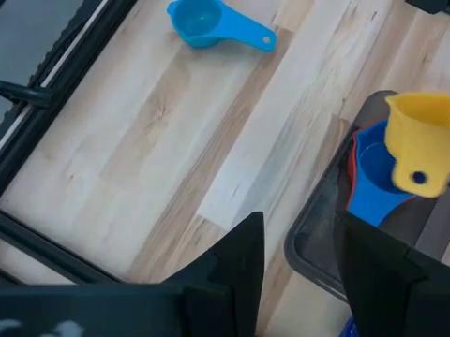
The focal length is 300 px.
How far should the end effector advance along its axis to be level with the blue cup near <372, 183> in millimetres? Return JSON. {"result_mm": 176}
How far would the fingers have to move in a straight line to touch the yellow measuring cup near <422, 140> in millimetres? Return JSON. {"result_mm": 164}
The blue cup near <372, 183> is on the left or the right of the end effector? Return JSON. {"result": "right"}
